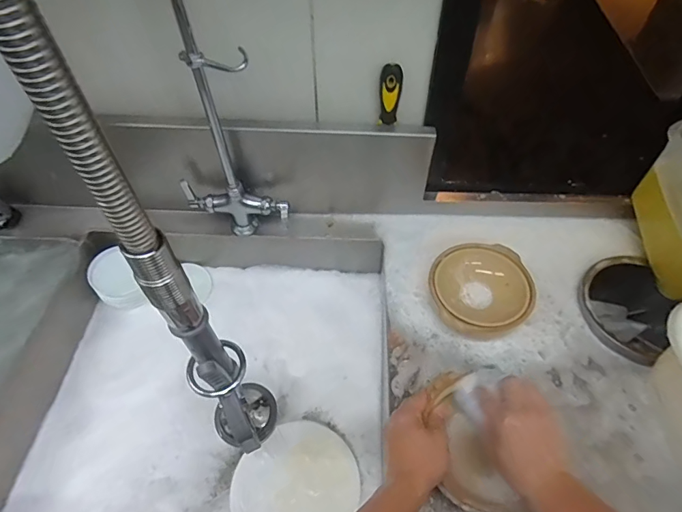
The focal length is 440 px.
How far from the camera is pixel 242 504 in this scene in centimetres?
64.5

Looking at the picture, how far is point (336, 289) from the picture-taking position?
85.4 cm

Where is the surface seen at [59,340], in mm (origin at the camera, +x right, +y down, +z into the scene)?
(-465, 139, 741)

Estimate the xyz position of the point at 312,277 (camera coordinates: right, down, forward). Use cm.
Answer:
(-5.5, 4.3, 87.2)

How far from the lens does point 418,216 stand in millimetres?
820

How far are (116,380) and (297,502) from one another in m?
0.37

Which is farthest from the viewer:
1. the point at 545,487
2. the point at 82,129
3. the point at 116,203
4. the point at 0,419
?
the point at 0,419

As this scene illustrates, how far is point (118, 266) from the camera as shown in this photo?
0.83m

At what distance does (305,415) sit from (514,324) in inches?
14.33

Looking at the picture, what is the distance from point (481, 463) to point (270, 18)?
651 mm

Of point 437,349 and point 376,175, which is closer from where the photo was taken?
point 437,349

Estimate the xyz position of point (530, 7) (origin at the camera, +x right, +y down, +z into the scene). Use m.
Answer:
(0.531, -0.692, 1.217)

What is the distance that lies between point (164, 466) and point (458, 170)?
0.69 meters

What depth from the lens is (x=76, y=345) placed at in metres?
0.79

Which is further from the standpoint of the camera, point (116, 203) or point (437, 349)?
point (437, 349)

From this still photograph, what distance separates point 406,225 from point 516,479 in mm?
457

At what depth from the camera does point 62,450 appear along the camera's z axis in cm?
68.6

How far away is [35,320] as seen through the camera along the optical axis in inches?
27.78

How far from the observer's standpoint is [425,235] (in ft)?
2.63

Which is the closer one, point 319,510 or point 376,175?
point 319,510

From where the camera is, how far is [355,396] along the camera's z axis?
2.423 ft

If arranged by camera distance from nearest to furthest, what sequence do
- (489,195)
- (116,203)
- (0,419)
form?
(116,203) → (0,419) → (489,195)

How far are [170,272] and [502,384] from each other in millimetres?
447
